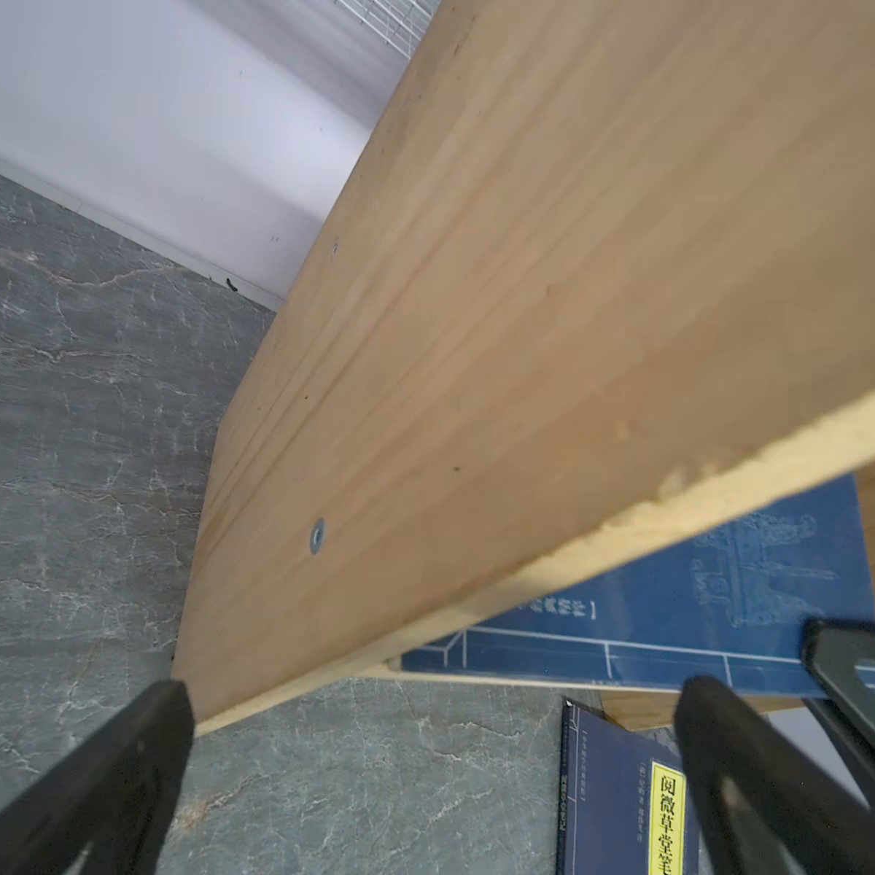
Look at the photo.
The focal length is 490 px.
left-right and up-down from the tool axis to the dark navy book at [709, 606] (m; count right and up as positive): (+0.103, -0.042)
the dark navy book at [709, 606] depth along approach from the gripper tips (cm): 6.7
